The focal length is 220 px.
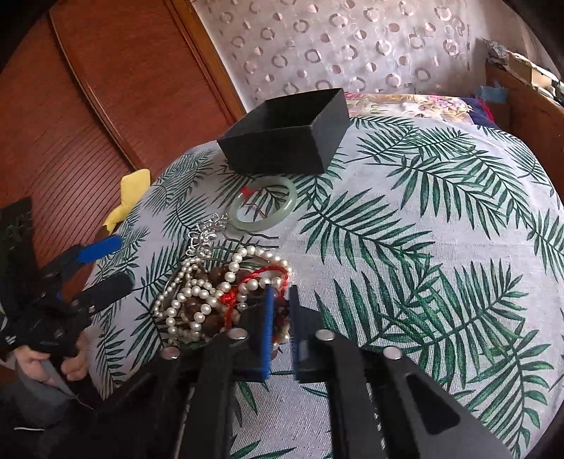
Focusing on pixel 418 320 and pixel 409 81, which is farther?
pixel 409 81

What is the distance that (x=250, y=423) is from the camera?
97 mm

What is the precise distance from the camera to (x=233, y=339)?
0.244 ft

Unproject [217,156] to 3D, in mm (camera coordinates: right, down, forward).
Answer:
(-112, -143, 353)

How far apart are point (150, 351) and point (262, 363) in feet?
0.503

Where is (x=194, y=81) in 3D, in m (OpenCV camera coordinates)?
(-0.494, -0.898, 0.930)

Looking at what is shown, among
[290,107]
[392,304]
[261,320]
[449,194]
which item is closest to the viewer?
[261,320]

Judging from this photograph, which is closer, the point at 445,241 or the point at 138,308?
the point at 445,241

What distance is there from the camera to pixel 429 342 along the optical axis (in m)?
0.092

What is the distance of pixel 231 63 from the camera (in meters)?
1.652

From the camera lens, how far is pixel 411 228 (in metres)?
0.141

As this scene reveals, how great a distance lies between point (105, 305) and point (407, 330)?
194 mm

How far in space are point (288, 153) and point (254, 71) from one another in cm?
217.8

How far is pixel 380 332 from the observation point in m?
0.109

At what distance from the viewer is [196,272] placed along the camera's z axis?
0.176m

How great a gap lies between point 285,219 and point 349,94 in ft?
4.234

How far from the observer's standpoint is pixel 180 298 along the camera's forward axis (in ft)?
0.499

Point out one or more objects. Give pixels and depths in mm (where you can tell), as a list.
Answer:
- red cord bracelet (228, 299)
- silver hair pin (206, 235): 219 mm
- open black box (285, 134): 189 mm
- pale green jade bangle (264, 207)
